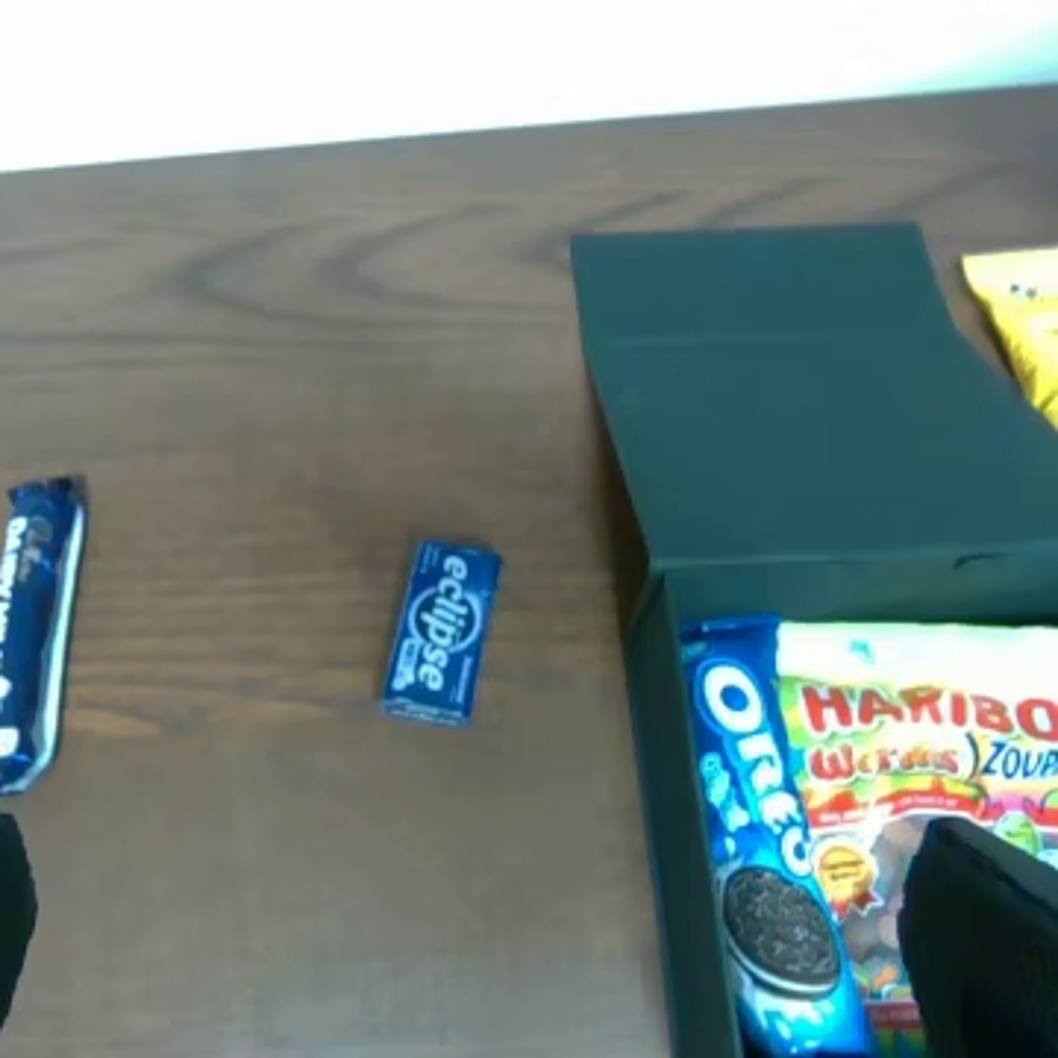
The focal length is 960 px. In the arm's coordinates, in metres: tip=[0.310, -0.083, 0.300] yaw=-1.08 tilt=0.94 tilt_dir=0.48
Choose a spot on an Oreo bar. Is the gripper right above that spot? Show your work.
Oreo bar: at (789, 968)
Spot straight below the gripper: (446, 985)
Error right in the picture ≈ 0.117 m
Error up in the picture ≈ 0.003 m
Picture right, in the arm's axes = (cos(yaw), sin(yaw)) = (cos(-1.08), sin(-1.08)) = (0.471, -0.882)
Picture up, in the arm's axes = (-sin(yaw), cos(yaw)) = (0.882, 0.471)
Move = error right × picture right + error up × picture up = 0.117 × (0.471, -0.882) + 0.003 × (0.882, 0.471) = (0.058, -0.102) m
Goal = tip + move = (0.310, -0.083) + (0.058, -0.102) = (0.368, -0.185) m
Length of the move = √(0.058² + (-0.102)²) = 0.117 m
Lined up (within 0.02 m)? 0.117 ≥ 0.02, so no
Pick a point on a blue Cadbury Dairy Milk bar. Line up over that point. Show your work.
Blue Cadbury Dairy Milk bar: at (30, 615)
Spot straight below the gripper: (446, 985)
Error right in the picture ≈ -0.182 m
Error up in the picture ≈ 0.144 m
Picture right, in the arm's axes = (cos(yaw), sin(yaw)) = (cos(-1.08), sin(-1.08)) = (0.471, -0.882)
Picture up, in the arm's axes = (-sin(yaw), cos(yaw)) = (0.882, 0.471)
Move = error right × picture right + error up × picture up = -0.182 × (0.471, -0.882) + 0.144 × (0.882, 0.471) = (0.041, 0.228) m
Goal = tip + move = (0.310, -0.083) + (0.041, 0.228) = (0.351, 0.145) m
Length of the move = √(0.041² + 0.228²) = 0.232 m
Lined up before the move (within 0.02 m)? 0.232 ≥ 0.02, so no
